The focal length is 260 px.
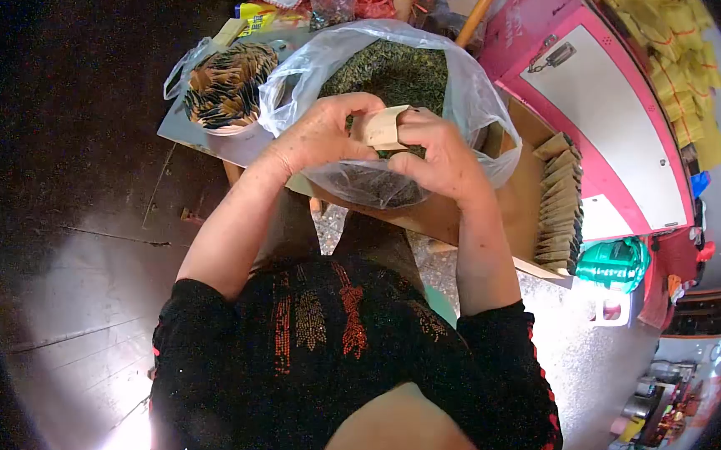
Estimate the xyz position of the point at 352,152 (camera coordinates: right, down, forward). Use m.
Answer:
(-0.009, -0.081, 0.281)

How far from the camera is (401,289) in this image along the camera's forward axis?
407 mm

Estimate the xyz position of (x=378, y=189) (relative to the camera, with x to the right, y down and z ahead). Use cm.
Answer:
(2.7, -5.3, 37.8)

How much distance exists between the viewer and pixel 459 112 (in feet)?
1.170

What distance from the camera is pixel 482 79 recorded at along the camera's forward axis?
0.992ft

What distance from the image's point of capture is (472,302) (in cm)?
30.8

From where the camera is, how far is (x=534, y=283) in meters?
1.119

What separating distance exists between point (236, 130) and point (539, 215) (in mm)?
651

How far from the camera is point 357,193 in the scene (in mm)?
376

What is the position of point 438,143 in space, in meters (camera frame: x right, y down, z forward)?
(0.075, -0.079, 0.231)

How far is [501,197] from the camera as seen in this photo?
47.1 centimetres

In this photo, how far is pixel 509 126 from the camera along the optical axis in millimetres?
307

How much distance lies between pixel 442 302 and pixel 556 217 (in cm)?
33.8

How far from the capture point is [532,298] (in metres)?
1.134
